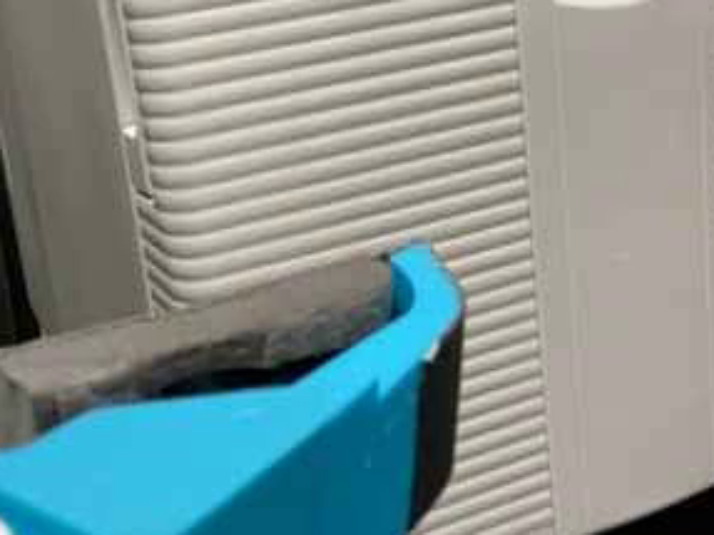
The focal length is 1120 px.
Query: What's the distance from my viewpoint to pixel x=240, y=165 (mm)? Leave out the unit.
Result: 321
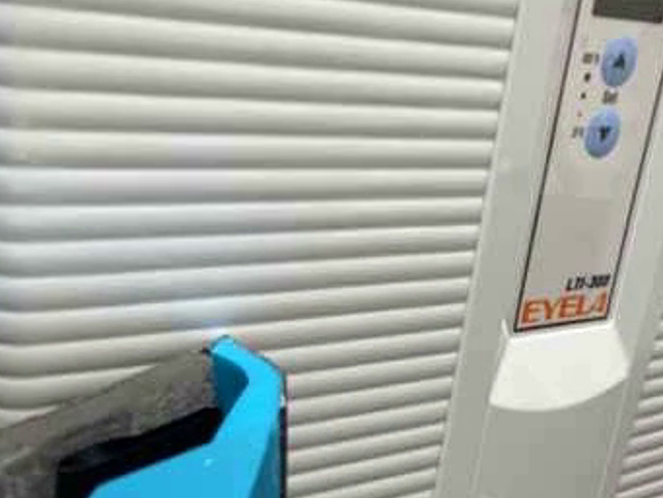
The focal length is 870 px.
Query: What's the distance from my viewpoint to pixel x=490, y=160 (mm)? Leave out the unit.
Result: 220
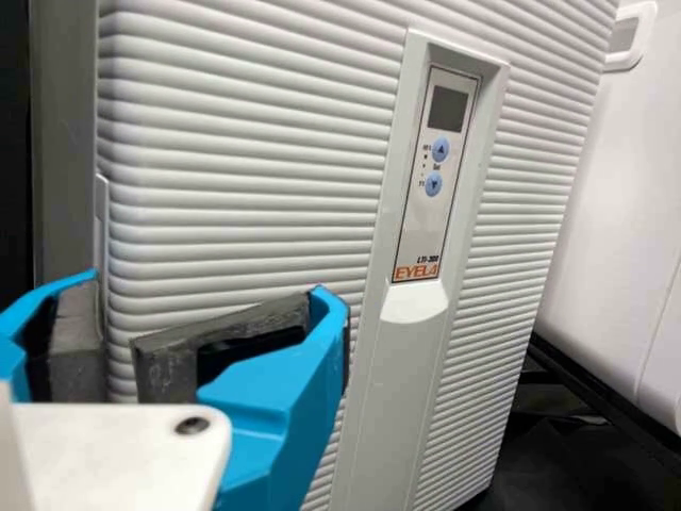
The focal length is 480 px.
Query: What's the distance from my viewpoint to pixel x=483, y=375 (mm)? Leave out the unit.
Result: 351
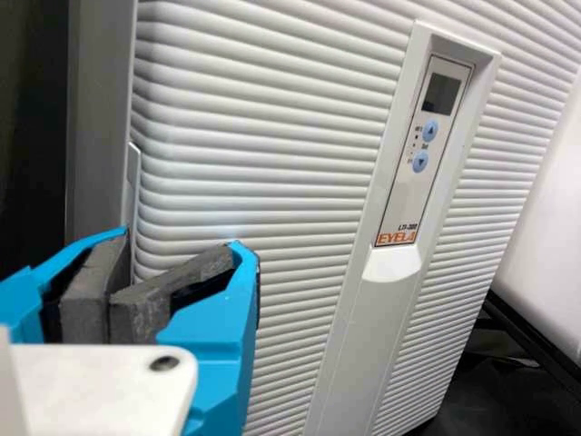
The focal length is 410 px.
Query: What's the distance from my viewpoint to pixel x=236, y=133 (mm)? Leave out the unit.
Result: 177
